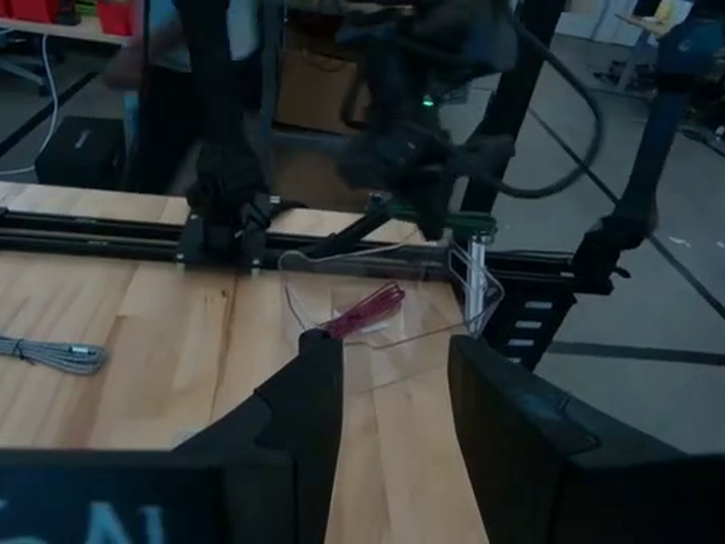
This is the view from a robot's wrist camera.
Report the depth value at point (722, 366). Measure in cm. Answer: roughly 214.2 cm
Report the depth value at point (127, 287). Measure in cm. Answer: roughly 66.3 cm
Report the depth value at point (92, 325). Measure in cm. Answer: roughly 60.2 cm
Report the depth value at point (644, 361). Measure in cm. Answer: roughly 207.9 cm
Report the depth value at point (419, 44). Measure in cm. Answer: roughly 40.6 cm
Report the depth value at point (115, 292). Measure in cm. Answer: roughly 65.4 cm
